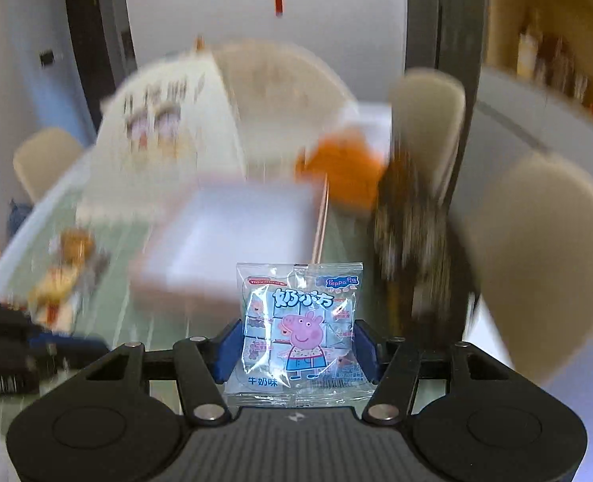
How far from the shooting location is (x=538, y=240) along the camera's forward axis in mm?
418

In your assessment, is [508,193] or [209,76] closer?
[209,76]

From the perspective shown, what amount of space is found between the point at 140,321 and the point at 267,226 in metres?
0.214

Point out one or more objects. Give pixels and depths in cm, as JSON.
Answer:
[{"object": "pink box", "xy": [230, 241], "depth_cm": 39.9}, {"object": "table", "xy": [150, 321], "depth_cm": 30.5}, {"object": "Peppa Pig milk-candy packet", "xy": [299, 336], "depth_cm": 12.6}]

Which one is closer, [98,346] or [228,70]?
[98,346]

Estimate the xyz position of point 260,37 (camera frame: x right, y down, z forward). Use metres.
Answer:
(-0.238, -1.353, 1.596)

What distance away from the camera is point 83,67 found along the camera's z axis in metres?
2.212

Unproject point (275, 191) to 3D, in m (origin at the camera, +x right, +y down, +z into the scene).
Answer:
(-0.028, -0.069, 0.403)

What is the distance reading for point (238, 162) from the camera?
43.0 centimetres

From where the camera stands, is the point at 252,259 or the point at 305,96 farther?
the point at 305,96

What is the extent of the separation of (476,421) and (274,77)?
687 mm

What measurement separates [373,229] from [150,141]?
0.396 meters

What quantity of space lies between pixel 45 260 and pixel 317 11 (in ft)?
6.531

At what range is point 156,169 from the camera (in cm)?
45.5

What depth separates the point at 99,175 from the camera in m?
0.472

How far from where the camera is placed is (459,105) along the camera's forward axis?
761 millimetres

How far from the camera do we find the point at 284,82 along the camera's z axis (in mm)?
598

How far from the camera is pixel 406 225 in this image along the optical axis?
251 mm
